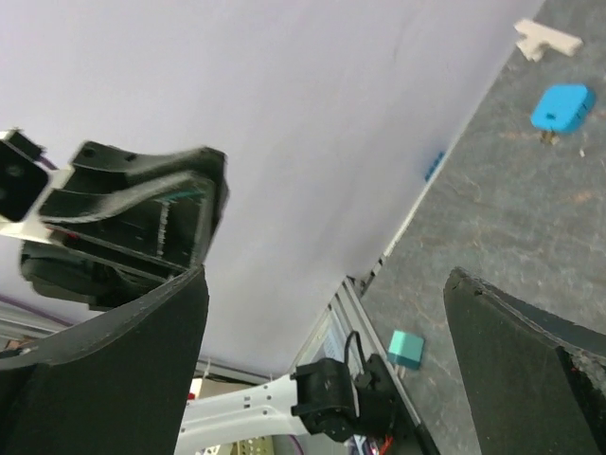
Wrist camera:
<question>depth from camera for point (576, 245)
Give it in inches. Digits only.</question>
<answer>16.3</answer>
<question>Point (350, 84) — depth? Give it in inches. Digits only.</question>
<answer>26.7</answer>
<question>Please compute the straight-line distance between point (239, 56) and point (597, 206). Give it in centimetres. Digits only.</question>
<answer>52.2</answer>
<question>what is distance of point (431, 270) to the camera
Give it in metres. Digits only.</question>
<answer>0.610</answer>
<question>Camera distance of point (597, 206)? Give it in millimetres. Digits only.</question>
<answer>405</answer>
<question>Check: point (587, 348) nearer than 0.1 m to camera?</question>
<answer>Yes</answer>
